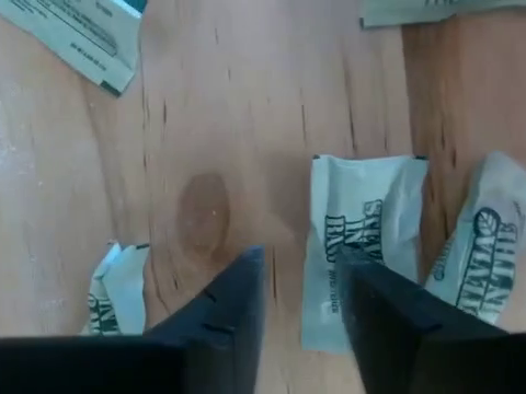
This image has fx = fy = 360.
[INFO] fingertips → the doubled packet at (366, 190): 1.1in
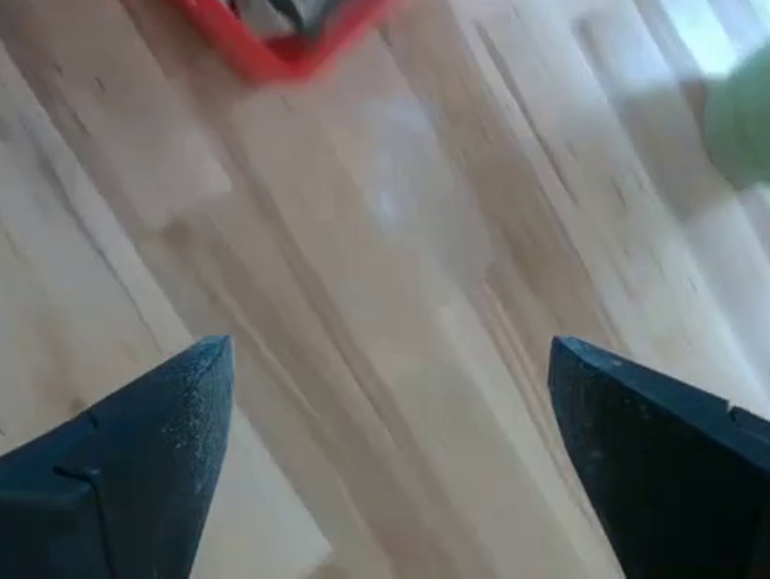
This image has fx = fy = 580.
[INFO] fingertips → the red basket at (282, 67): 4.2in
